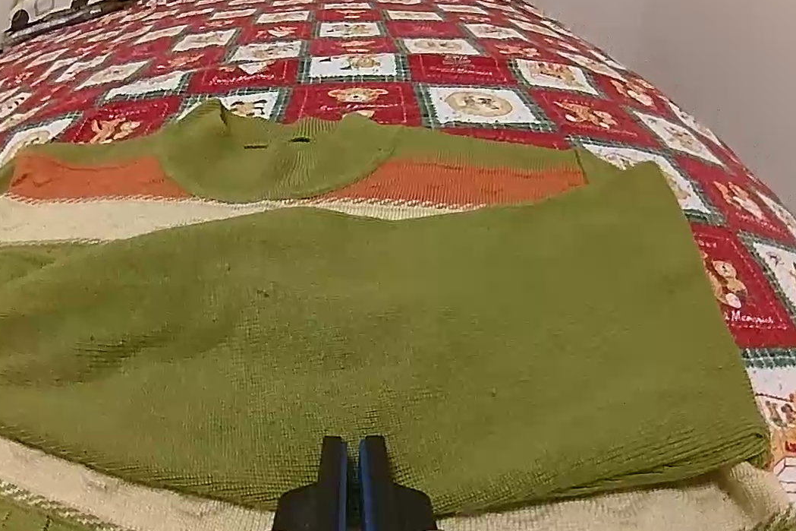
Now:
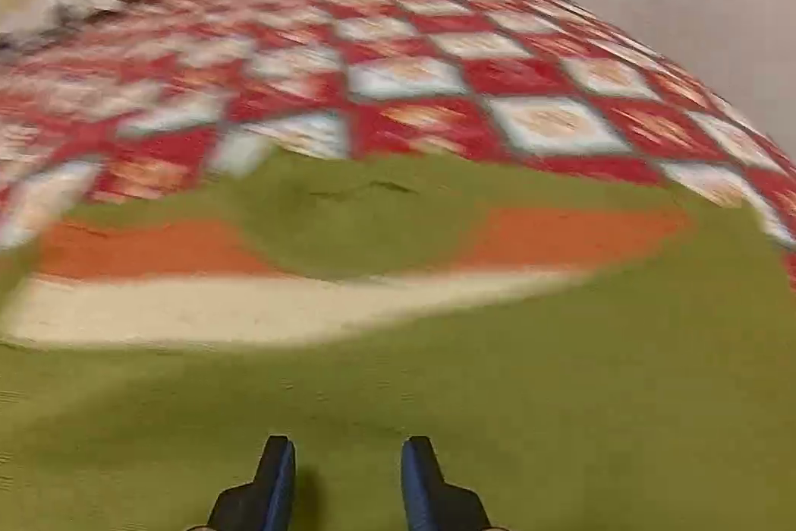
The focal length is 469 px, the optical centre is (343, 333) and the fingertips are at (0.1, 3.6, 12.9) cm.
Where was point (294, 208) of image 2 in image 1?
[216, 152]
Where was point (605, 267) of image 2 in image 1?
[490, 209]
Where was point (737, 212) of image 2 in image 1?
[642, 176]
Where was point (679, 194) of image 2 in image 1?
[583, 158]
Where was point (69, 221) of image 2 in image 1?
[38, 154]
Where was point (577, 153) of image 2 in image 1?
[489, 125]
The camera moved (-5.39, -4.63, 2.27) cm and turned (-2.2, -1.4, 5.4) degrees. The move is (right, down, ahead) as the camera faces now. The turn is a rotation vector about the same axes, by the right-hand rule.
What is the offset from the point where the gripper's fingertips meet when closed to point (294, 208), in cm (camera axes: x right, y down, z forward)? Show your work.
Same point in image 1: (216, 152)
Lens distortion: too large to triangulate
Depth by eye ≈ 22.7 cm
Right of the camera ≈ -2.4 cm
Down from the camera ≈ -6.2 cm
From the fingertips = (right, down, depth) - fingertips = (-2.4, -6.2, 22.7) - (0.1, 3.6, 12.9) = (-2.5, -9.8, 9.8) cm
Between the fingers? no
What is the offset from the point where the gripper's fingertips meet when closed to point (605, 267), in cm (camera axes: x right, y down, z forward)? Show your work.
Same point in image 1: (490, 209)
Lens distortion: too large to triangulate
Depth by eye ≈ 18.2 cm
Right of the camera ≈ 11.5 cm
Down from the camera ≈ -2.9 cm
From the fingertips = (right, down, depth) - fingertips = (11.5, -2.9, 18.2) - (0.1, 3.6, 12.9) = (11.4, -6.5, 5.3) cm
Between the fingers? no
